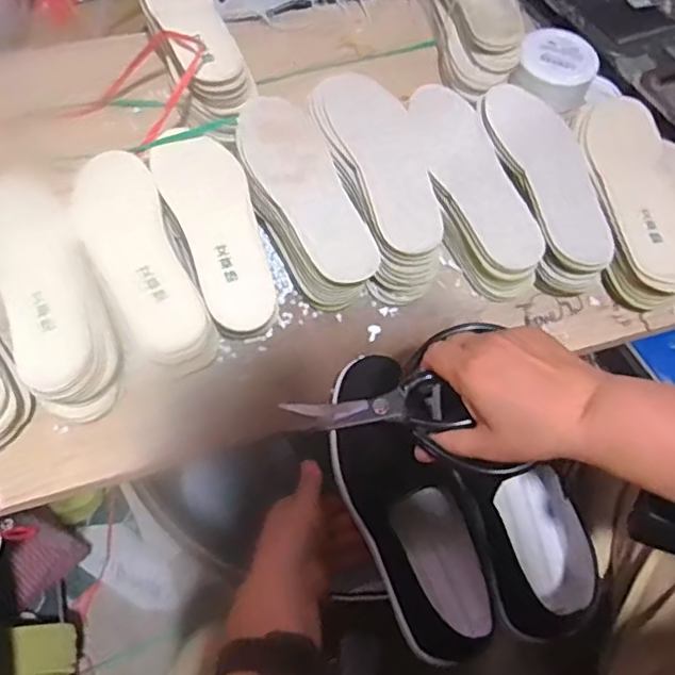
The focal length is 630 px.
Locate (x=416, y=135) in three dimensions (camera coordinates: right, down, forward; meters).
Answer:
(0.086, -0.219, 0.683)

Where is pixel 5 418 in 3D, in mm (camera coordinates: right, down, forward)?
(-285, 70, 541)

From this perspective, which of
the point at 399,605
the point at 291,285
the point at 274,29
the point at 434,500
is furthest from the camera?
the point at 274,29

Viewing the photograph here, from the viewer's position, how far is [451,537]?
55.7 cm

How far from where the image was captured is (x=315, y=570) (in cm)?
47.8

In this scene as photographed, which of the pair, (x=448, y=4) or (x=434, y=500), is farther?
(x=448, y=4)

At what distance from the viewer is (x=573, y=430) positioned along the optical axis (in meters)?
0.38

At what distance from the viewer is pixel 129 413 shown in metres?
0.60

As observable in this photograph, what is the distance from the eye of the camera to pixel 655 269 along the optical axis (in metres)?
0.64

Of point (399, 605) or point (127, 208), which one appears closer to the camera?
point (399, 605)

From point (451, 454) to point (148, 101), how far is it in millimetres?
602

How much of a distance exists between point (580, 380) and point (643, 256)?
1.075ft

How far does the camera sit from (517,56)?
2.608 ft

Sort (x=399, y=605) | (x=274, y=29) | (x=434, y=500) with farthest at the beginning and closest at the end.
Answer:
(x=274, y=29) > (x=434, y=500) > (x=399, y=605)

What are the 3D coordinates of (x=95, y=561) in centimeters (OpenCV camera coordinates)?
(-42.1, 38.9, 109.2)

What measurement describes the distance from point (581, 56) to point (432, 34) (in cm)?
20.8

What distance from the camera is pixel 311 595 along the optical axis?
461mm

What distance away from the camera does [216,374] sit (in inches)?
24.45

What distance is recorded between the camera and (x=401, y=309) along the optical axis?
665 millimetres

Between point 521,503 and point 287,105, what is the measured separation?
474 millimetres

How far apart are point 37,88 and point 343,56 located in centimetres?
40.2

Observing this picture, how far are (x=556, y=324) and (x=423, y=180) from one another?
8.40 inches

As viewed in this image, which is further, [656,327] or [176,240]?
[656,327]
